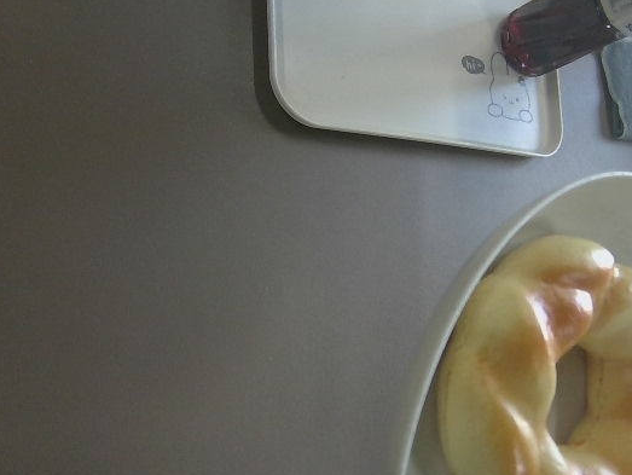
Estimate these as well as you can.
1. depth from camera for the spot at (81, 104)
321 mm.
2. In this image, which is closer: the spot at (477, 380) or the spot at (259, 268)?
The spot at (477, 380).
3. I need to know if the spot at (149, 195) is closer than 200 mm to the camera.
Nope.
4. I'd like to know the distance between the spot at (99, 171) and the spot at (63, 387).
118 mm.
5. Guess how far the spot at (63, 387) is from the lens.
299 mm.
